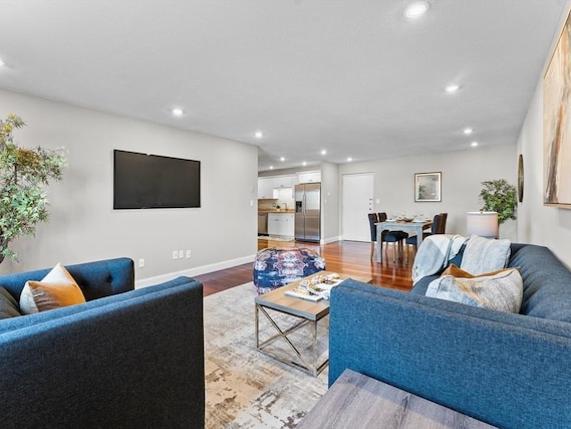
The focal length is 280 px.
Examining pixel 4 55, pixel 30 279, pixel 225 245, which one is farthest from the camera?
pixel 225 245

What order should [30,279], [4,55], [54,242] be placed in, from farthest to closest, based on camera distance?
[54,242]
[4,55]
[30,279]

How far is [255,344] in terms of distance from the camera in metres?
2.35

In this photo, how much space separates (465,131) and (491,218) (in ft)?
6.96

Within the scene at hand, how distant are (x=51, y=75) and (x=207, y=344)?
2.76 metres

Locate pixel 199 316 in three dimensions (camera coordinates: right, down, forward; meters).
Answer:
(-0.40, 0.47, 1.29)

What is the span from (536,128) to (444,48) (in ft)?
5.23

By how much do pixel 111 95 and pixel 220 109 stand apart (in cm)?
117

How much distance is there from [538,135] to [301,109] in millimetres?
2417

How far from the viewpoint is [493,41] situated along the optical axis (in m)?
2.17

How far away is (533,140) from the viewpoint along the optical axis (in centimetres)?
323

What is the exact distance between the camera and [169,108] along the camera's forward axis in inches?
133

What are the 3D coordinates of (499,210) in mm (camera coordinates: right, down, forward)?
(4254, -81, 5863)

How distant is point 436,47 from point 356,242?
6378 millimetres

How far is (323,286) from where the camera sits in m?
2.43

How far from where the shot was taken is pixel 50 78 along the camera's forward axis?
2531mm

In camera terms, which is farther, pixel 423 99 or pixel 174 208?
pixel 174 208

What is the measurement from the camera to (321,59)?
2358 millimetres

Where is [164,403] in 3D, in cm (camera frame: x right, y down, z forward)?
(-50, 77, 113)

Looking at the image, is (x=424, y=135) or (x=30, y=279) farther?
(x=424, y=135)

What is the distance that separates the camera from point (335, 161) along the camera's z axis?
794 cm

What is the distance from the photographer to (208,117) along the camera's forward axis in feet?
12.3

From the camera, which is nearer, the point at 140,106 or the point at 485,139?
the point at 140,106
